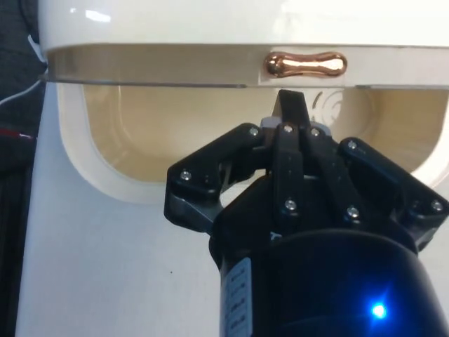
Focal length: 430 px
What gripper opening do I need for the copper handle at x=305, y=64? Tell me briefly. That'd be about 1.1 centimetres.
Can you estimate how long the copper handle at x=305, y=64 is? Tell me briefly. Probably 4.5 centimetres.
